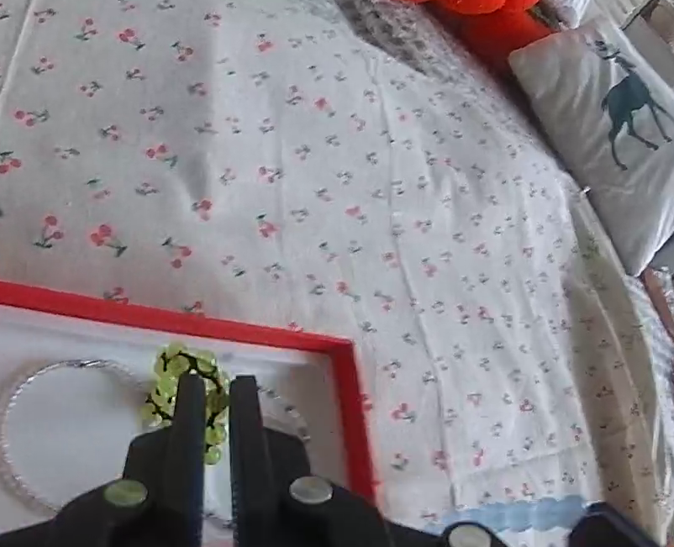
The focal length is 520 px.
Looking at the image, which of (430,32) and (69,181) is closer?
(69,181)

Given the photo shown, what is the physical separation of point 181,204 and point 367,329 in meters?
0.137

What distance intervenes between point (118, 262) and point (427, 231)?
0.907 ft

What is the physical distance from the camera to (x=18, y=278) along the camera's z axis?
0.193 meters

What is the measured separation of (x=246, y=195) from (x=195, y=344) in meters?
0.136

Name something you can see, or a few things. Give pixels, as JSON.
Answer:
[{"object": "clear bracelet", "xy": [14, 449]}]

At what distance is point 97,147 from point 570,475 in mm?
447

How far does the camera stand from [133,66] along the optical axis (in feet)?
0.933

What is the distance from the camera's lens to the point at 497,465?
0.352m

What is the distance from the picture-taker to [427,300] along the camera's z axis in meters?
0.390

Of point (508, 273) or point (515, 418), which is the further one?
point (508, 273)

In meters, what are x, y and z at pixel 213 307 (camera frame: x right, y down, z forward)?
(-0.061, 0.017, 0.250)

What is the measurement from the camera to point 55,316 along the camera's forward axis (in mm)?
166

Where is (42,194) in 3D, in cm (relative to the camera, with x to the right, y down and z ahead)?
(-13.8, -3.8, 21.5)

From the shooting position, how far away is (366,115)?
41.9 cm

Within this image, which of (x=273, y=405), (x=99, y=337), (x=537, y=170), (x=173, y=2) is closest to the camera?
(x=99, y=337)

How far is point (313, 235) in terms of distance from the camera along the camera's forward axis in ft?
1.116

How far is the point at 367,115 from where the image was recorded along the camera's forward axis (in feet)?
1.380
